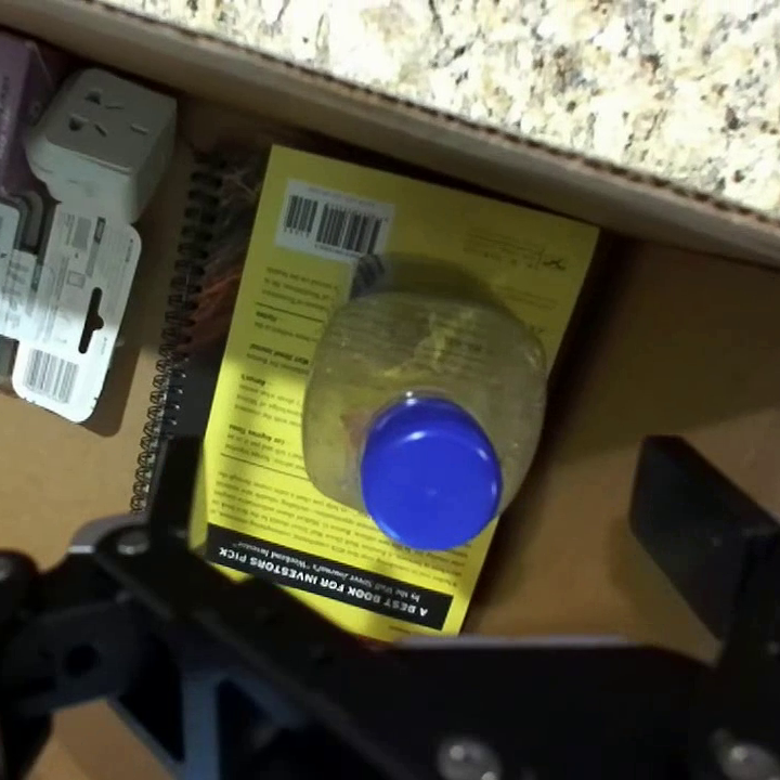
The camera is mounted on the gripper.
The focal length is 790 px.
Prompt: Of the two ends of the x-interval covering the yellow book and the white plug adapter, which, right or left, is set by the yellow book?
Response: right

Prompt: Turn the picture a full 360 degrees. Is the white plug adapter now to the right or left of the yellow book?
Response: left

